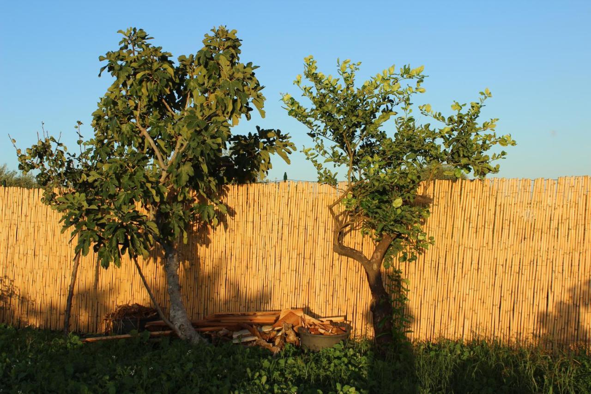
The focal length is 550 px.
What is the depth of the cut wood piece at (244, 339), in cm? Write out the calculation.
Edge pixels: (232, 341), (257, 337)
True size ≈ 29.5 cm
Size in pixels = √((257 - 232)² + (341 - 337)²) = 25 px
Distance = focal length · true size / size in pixels = 550 · 29.5 / 25 = 649.0 cm
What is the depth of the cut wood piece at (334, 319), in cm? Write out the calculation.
Edge pixels: (318, 319), (346, 318)
True size ≈ 32.7 cm
Size in pixels = √((346 - 318)² + (319 - 318)²) = 28 px
Distance = focal length · true size / size in pixels = 550 · 32.7 / 28 = 642.3 cm
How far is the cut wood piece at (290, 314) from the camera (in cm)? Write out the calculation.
Edge pixels: (279, 316), (304, 314)
True size ≈ 29.8 cm
Size in pixels = √((304 - 279)² + (316 - 314)²) = 25 px
Distance = focal length · true size / size in pixels = 550 · 29.8 / 25 = 655.6 cm
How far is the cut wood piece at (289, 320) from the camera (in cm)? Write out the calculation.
Edge pixels: (273, 325), (302, 323)
True size ≈ 34.3 cm
Size in pixels = √((302 - 273)² + (325 - 323)²) = 29 px
Distance = focal length · true size / size in pixels = 550 · 34.3 / 29 = 650.5 cm
